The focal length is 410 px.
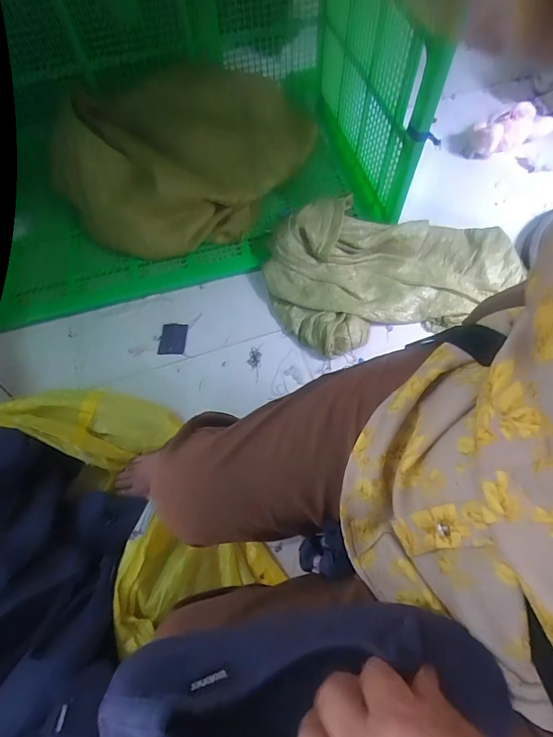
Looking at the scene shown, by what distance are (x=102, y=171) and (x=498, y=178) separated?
3.336 feet

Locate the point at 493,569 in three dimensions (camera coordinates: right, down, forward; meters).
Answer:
(0.145, 0.134, 0.273)

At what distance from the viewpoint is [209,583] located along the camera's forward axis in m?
0.682

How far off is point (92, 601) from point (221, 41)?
124.7 centimetres

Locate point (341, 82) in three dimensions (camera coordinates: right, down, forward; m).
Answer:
(0.169, -0.748, 1.067)

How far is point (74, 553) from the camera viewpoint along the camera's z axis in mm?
641

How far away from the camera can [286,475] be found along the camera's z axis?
357 millimetres

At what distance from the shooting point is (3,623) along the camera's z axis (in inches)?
21.23

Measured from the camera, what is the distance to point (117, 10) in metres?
0.884

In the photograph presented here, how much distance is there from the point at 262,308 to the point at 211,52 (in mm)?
677

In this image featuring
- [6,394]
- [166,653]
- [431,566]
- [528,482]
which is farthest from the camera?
[6,394]

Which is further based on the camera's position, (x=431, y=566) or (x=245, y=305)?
(x=245, y=305)

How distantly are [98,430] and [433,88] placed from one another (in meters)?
0.897

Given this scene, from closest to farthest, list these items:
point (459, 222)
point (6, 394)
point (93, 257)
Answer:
point (6, 394)
point (93, 257)
point (459, 222)

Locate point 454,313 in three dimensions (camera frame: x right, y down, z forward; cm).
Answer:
(40.6, -12.7, 93.3)

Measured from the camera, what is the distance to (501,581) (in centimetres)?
27.0

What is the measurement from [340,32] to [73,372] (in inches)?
40.26

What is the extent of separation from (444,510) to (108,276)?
0.963 meters

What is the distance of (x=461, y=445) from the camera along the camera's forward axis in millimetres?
306

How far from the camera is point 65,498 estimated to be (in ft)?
2.298

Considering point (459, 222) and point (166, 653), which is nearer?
point (166, 653)

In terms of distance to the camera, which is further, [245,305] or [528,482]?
[245,305]

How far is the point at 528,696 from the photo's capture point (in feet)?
0.893
